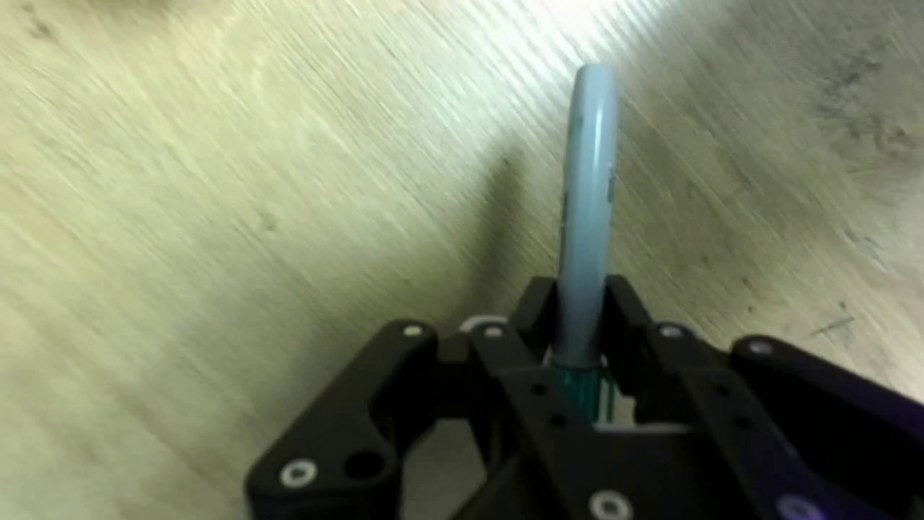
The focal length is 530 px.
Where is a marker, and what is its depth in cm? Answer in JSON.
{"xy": [590, 180], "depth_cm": 14.9}
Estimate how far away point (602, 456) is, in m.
0.080
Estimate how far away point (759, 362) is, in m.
0.115
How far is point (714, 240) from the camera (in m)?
0.253
